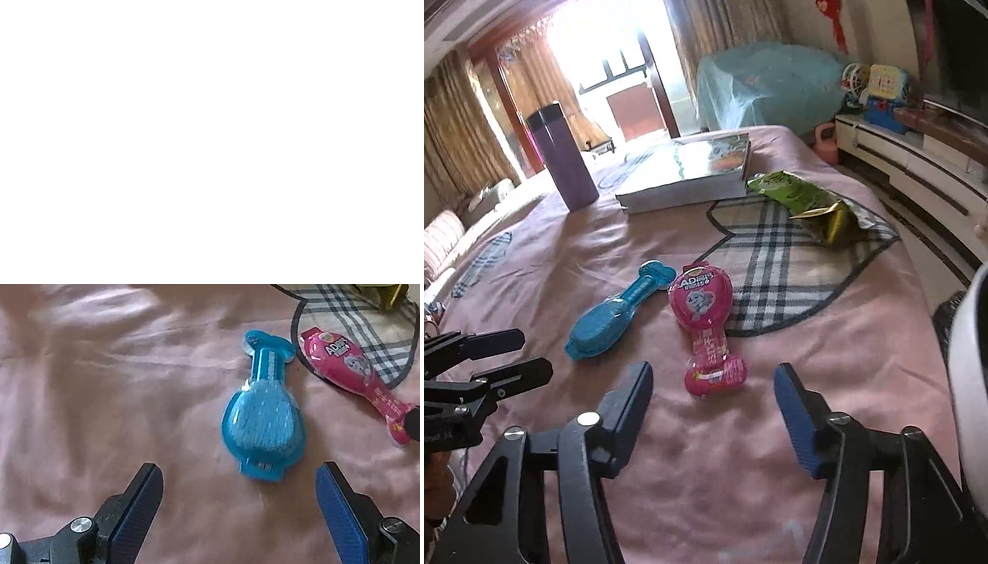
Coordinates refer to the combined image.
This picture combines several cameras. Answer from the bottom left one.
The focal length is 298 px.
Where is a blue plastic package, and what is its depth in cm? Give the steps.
Location: (262, 419)
Endpoints: (231, 397), (302, 417)
Span in the image = sqrt((302 - 231)^2 + (417 - 397)^2) = 74 px
Real span: about 4.0 cm
Depth = focal length * real span / span in the image = 298 * 4.0 / 74 = 16.1 cm
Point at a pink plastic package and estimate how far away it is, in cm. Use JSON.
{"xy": [352, 376], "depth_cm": 18.3}
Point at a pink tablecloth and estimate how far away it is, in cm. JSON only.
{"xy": [82, 374], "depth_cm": 16.9}
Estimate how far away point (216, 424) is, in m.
0.163
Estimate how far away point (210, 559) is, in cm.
12.0
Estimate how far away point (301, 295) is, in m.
0.249
